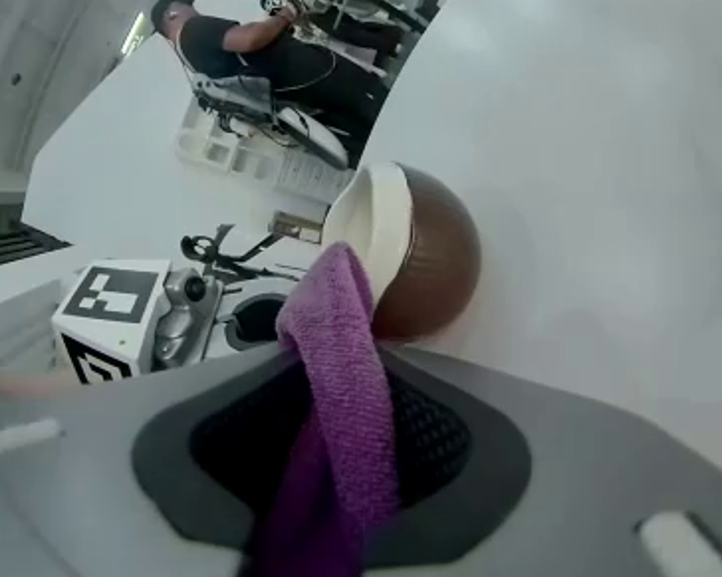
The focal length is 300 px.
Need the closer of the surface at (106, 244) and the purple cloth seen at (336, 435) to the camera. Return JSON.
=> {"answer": "purple cloth seen at (336, 435)"}
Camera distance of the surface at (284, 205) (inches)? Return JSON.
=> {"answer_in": 111.7}
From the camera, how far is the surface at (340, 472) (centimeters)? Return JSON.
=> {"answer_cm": 9.4}
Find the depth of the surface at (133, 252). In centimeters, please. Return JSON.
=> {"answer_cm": 250.1}
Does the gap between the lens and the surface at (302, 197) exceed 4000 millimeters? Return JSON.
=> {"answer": false}
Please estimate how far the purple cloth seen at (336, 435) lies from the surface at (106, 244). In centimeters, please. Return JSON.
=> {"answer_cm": 343.0}
